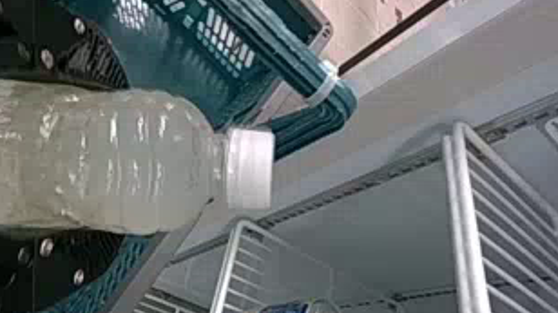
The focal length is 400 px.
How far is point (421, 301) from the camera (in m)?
0.59
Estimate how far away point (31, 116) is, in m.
0.14
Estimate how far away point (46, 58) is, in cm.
12.8
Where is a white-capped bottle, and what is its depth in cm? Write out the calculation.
Pixel: (138, 160)
Edge pixels: (99, 228), (101, 90)
Apparent size = √((101 − 99)² + (228 − 90)²) = 138 px
True size ≈ 5.0 cm
Distance = focal length × true size ÷ apparent size = 400 × 5.0 ÷ 138 = 14.5 cm
